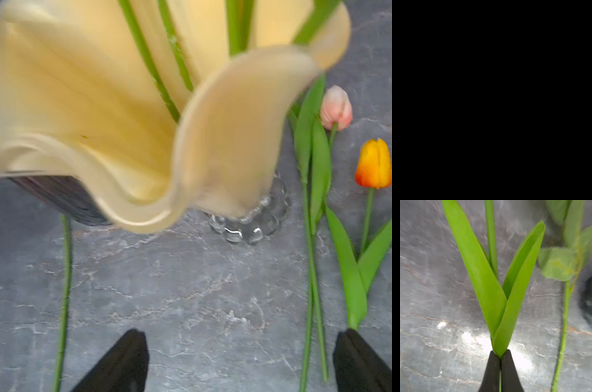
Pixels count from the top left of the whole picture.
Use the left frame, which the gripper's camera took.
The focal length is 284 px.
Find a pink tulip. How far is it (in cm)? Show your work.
Pixel: (336, 108)
Edges: (336, 85), (336, 123)
Size in pixels = 123 - 85 = 38 px
Physical size: about 4.1 cm
Distance = focal length * physical size / size in pixels = 284 * 4.1 / 38 = 30.6 cm
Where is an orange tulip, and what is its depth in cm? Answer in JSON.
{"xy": [374, 163], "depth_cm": 26.4}
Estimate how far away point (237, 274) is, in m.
0.286
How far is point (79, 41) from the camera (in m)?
0.142
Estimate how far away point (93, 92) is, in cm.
14.6
